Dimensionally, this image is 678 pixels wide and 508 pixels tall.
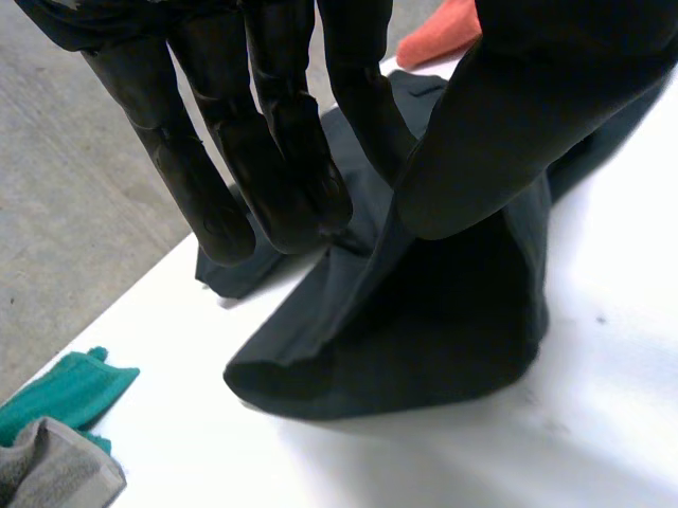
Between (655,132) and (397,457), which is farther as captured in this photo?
(655,132)

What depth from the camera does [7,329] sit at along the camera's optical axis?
0.599 metres

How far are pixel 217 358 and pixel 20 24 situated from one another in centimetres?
58.3

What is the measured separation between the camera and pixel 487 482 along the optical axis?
166mm

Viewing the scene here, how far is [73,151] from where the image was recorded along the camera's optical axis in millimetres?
627

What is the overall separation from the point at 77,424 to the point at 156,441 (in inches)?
4.20

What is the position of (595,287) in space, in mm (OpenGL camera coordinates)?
(128, -15, -206)

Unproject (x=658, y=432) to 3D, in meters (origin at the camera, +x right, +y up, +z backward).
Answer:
(0.115, -0.063, -0.149)

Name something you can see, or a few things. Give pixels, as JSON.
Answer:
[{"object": "cloth", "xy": [424, 339]}]

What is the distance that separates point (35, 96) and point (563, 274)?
713 mm

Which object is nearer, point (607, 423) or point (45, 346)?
point (607, 423)

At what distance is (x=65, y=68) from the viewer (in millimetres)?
612

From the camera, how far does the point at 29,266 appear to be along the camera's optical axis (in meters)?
0.607

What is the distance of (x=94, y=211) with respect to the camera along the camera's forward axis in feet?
2.137

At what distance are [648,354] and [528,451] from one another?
65 mm

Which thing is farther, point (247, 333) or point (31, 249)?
point (31, 249)

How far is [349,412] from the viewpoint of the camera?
0.746 ft

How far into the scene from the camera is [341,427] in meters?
0.226
